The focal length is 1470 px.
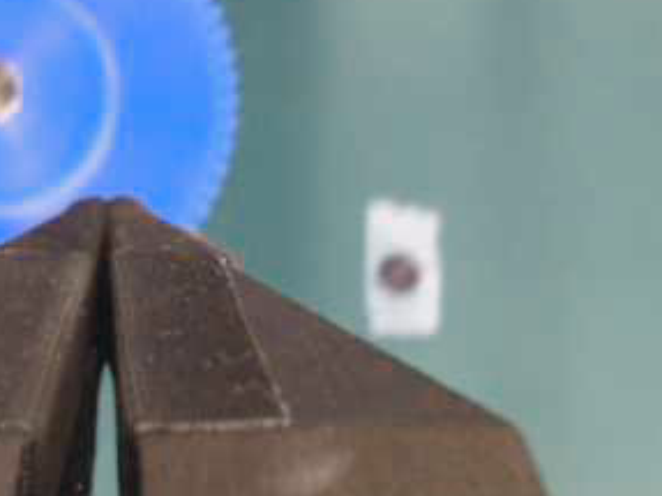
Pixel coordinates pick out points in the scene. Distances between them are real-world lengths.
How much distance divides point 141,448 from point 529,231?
27.4 centimetres

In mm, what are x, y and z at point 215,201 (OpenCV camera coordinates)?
(-28, -11, 357)

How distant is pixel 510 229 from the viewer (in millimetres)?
366

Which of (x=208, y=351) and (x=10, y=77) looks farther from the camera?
(x=10, y=77)

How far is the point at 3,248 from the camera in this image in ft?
0.458

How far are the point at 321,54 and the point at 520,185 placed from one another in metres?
0.058

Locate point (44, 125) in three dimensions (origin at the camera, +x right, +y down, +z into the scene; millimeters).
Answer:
(-57, -24, 288)

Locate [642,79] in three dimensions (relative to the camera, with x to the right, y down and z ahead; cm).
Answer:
(7.7, -4.2, 37.5)

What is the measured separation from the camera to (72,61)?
0.290 metres

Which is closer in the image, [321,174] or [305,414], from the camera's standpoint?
[305,414]

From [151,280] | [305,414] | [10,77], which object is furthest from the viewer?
[10,77]

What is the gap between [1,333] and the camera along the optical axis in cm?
11.5

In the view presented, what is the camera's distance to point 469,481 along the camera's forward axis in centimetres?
9.4

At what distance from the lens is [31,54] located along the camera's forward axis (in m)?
0.288

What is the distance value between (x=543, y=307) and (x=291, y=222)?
2.50 inches

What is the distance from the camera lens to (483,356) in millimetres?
359

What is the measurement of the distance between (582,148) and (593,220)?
0.018 metres

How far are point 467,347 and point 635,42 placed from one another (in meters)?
0.088

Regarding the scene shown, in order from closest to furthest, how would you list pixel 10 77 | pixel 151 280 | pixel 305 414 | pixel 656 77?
pixel 305 414
pixel 151 280
pixel 10 77
pixel 656 77

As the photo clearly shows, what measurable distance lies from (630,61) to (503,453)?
29.4 cm

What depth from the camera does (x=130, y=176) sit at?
0.973 feet

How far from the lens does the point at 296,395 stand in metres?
0.104

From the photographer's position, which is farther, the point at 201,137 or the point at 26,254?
the point at 201,137
